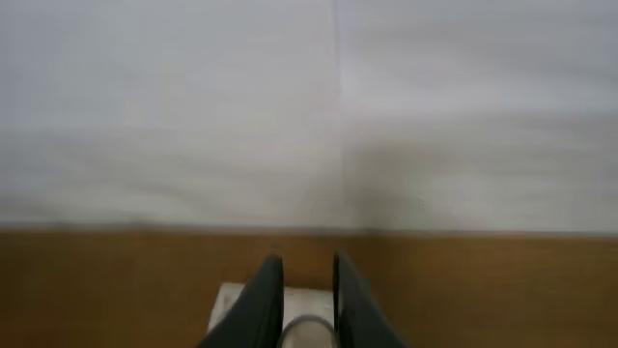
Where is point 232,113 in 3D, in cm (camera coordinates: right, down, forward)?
(-8.6, -7.1, 35.1)

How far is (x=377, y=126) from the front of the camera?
343 mm

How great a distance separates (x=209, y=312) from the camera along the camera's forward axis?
43.4cm

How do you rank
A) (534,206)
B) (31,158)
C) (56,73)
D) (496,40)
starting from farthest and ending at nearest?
(31,158) > (534,206) > (56,73) > (496,40)

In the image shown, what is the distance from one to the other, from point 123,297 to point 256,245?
0.210 metres

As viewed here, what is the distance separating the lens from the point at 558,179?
1.213 feet

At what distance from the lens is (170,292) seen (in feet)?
1.514

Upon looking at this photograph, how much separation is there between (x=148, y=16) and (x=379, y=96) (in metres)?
0.228

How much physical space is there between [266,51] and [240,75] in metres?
0.039

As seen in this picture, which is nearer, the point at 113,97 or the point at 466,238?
the point at 113,97

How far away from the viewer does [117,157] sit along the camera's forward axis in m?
0.428

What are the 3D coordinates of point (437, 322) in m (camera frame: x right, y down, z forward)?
(0.160, 0.180, 0.389)

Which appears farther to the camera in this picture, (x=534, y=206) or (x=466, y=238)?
(x=466, y=238)

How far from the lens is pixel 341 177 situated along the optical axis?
409 mm

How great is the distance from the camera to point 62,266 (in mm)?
518

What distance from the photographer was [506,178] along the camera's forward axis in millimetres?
380

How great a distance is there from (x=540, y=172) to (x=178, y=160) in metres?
0.449
